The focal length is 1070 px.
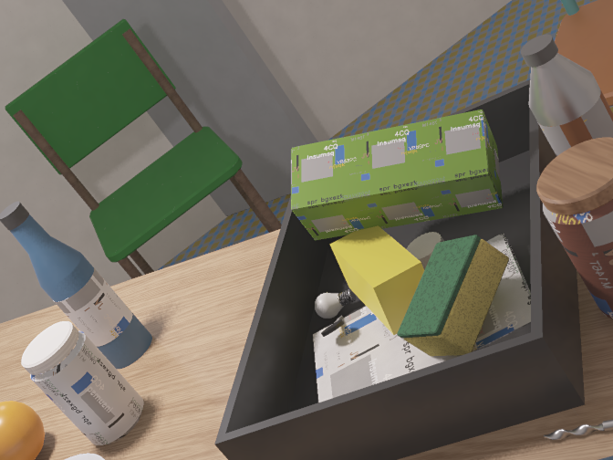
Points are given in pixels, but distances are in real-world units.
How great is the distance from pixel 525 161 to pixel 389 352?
0.945ft

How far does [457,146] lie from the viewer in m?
0.991

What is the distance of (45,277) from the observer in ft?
3.995

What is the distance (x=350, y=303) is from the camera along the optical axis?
3.621 feet

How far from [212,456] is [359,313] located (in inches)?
7.83

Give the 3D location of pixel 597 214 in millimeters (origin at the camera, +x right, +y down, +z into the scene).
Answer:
(215, -11, 792)

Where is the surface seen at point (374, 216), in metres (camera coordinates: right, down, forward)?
(0.066, -0.013, 1.037)

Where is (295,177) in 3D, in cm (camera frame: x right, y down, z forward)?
(-1.1, -5.1, 104.0)

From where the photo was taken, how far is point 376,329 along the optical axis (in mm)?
1010

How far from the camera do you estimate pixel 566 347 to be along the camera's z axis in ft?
2.718

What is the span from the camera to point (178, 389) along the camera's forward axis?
117.0 cm

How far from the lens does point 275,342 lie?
1.042m

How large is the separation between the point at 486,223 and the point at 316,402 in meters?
0.252

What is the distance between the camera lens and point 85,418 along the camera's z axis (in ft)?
3.717

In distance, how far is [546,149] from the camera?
39.96 inches

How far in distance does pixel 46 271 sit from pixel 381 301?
44.5 centimetres

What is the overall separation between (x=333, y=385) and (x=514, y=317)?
0.180 m

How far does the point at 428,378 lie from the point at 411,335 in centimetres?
8.0
